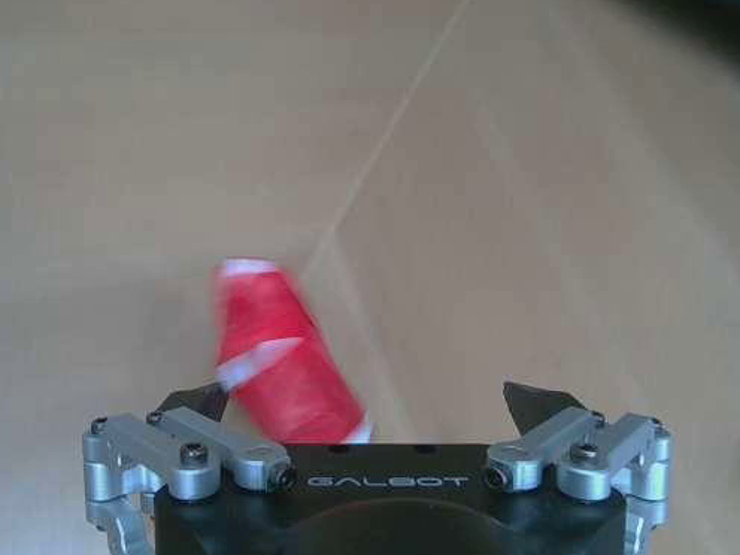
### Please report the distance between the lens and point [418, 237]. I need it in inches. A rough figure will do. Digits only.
17

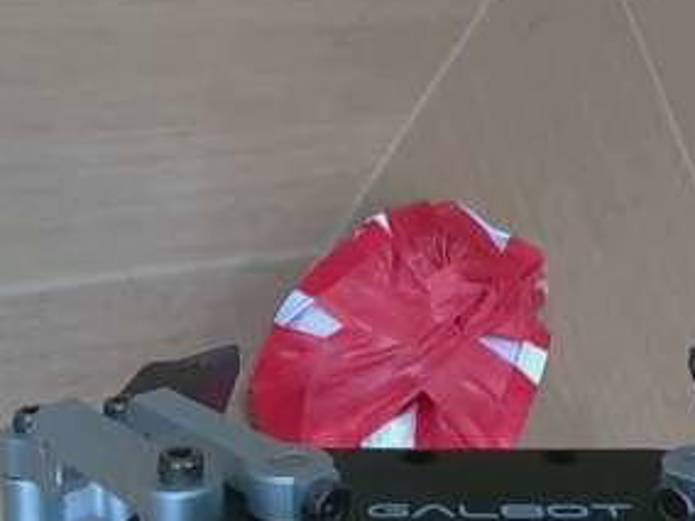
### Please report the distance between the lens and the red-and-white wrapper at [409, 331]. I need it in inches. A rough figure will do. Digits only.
9

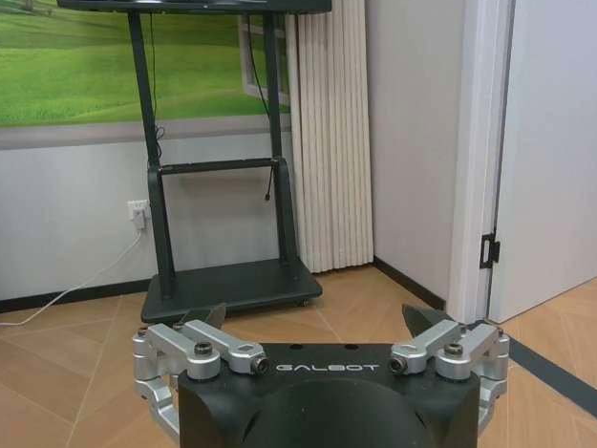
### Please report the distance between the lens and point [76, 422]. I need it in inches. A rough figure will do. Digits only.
39

